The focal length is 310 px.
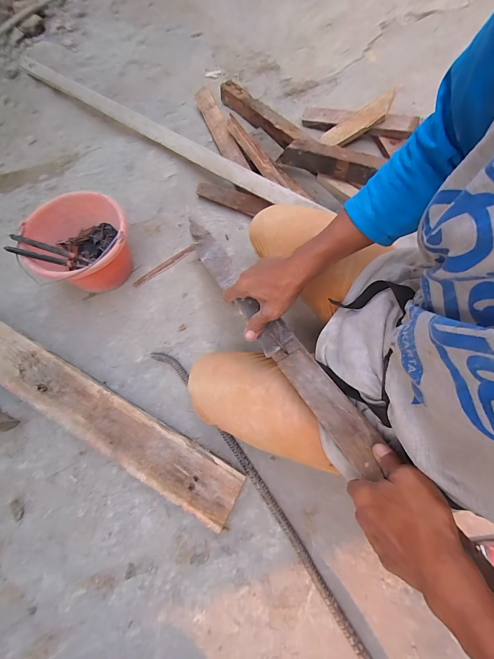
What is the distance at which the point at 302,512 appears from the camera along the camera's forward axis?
0.610 m

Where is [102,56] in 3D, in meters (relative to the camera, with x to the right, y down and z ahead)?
(-0.590, -1.114, 1.248)

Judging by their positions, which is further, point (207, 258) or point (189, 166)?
point (189, 166)

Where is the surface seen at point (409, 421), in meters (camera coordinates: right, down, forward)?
(0.159, 0.091, 0.300)

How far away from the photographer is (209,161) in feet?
2.927

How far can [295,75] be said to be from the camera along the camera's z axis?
109.7 centimetres

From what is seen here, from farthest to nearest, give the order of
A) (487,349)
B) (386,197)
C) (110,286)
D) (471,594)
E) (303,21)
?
(303,21) > (110,286) > (386,197) > (471,594) > (487,349)

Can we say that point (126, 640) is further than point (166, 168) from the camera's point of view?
No

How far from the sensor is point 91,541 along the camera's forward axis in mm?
609

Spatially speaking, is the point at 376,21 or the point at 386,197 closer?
the point at 386,197

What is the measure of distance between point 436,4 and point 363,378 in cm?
137.8

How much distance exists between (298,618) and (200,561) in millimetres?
200

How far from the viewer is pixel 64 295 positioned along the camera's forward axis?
815 millimetres

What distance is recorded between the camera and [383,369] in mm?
384

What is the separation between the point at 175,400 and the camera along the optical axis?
2.335 ft

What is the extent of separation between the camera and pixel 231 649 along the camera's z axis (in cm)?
53.7

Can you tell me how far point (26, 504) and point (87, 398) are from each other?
24.9 centimetres

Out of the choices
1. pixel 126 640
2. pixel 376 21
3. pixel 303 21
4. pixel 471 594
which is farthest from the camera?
pixel 303 21

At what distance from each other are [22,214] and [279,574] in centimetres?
115.8

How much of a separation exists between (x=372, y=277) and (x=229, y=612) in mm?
646

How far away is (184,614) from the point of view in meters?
0.559

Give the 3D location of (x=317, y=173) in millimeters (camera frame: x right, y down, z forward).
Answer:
(205, -454, 892)

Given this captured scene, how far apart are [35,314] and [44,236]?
0.203 metres
